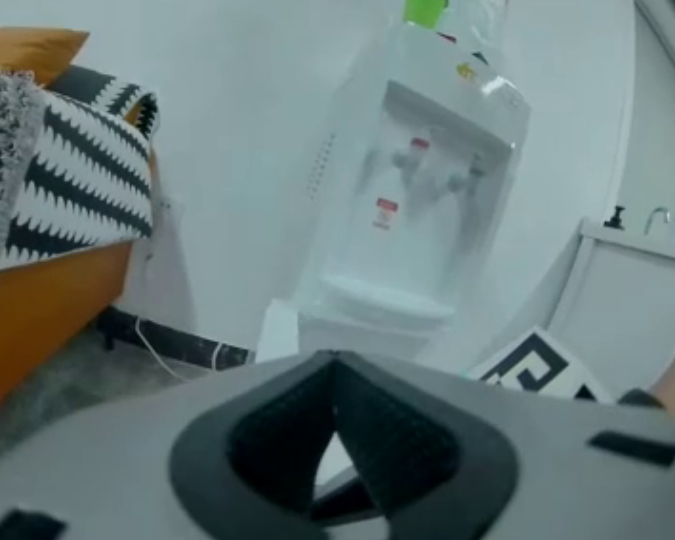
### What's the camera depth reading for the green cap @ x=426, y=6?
305 mm

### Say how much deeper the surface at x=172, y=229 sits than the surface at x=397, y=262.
182 mm

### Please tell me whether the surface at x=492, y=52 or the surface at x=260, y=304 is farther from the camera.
the surface at x=260, y=304

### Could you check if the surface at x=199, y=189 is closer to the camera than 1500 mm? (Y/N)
Y

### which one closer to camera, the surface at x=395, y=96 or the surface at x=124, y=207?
the surface at x=395, y=96

